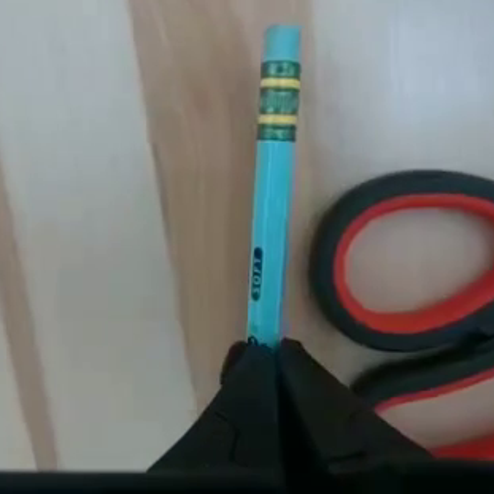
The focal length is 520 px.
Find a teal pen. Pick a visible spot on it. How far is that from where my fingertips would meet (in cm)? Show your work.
Where the fingertips would meet: at (264, 369), depth ≈ 10.9 cm
Teal pen: at (267, 180), depth ≈ 10.1 cm
Forward = object depth − fingertip depth = 10.1 − 10.9 = -0.8 cm
Right of the fingertips ≈ 0.0 cm
Down from the fingertips ≈ -3.8 cm
Straight-line distance = √(forward² + right² + down²) = √((-0.8)² + 0.0² + (-3.8)²) = 3.9 cm
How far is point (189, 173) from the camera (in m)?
0.118
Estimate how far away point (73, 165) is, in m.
0.118
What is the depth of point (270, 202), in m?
0.101
